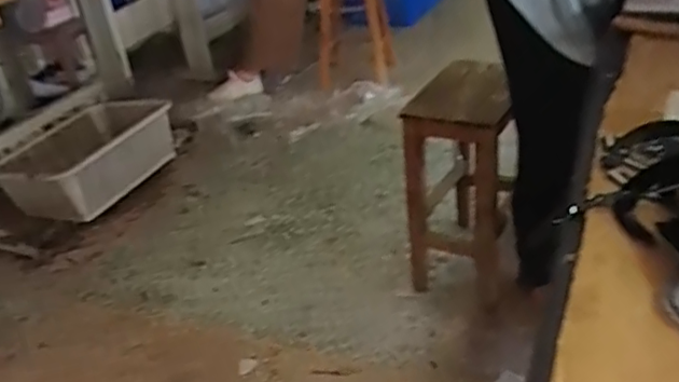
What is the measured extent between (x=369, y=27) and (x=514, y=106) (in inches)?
60.98

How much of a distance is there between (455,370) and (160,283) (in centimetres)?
99.1

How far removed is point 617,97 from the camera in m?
0.75

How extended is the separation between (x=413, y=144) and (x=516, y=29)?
1.112 feet

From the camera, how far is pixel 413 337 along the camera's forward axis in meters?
1.58

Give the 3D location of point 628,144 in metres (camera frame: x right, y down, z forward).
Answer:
(0.294, -0.048, 0.656)

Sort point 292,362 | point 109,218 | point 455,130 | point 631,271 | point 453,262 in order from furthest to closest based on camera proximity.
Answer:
point 109,218, point 453,262, point 292,362, point 455,130, point 631,271

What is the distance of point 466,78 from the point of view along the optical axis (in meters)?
1.53

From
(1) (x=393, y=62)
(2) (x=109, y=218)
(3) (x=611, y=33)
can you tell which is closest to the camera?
(3) (x=611, y=33)

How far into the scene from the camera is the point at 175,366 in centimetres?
169.1

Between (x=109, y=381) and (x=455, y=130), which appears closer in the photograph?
(x=455, y=130)

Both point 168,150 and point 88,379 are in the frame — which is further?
point 168,150

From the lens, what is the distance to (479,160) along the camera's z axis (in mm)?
1441

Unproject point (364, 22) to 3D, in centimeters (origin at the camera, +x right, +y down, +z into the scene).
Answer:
(11.1, -74.1, 283.7)

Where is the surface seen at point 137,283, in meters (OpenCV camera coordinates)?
(-0.659, 0.300, 2.105)

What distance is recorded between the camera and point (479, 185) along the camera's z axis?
5.070ft

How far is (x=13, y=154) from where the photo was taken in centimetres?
260.3

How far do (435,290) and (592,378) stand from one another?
1.33 meters

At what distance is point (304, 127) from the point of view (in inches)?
107.18

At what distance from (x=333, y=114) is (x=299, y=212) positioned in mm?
607

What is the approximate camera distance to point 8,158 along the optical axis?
2.59m

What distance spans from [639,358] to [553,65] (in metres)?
0.90

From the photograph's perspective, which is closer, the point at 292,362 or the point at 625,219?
the point at 625,219
